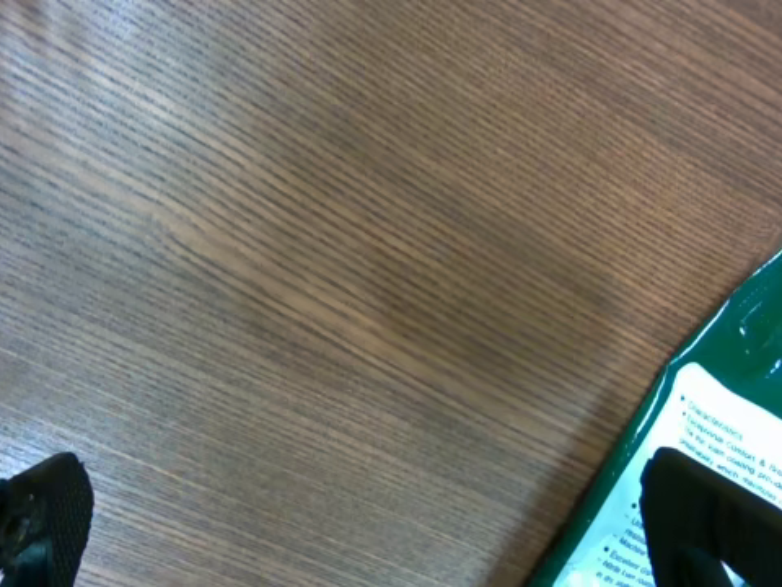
Check the distance from my fingertips to the packet. (Unit: inches)
Answer:
6 inches.
